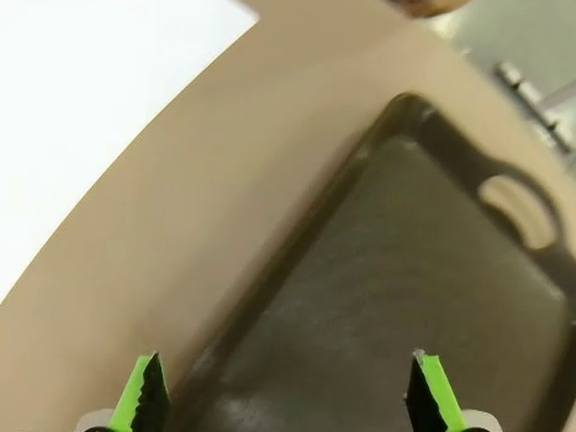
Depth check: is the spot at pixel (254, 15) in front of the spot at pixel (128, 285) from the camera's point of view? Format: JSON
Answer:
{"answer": false}
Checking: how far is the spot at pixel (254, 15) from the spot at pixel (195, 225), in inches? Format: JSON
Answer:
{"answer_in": 7}
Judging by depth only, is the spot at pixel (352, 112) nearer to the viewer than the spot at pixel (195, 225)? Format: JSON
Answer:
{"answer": false}
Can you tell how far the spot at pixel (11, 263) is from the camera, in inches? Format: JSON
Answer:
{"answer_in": 9}
